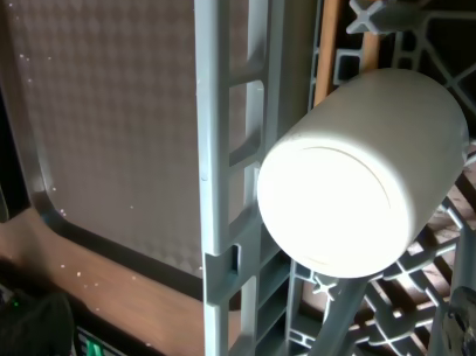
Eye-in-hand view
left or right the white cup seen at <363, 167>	right
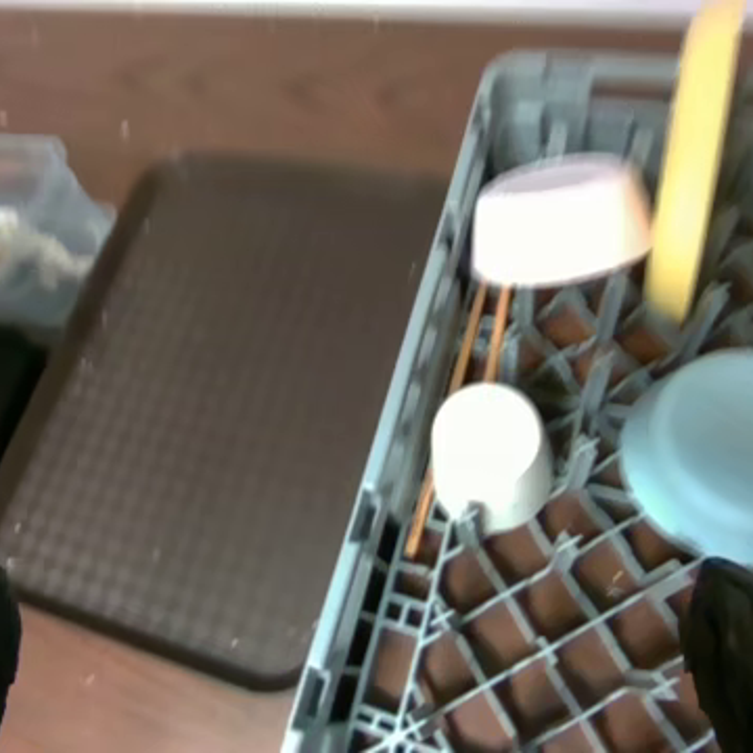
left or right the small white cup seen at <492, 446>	right
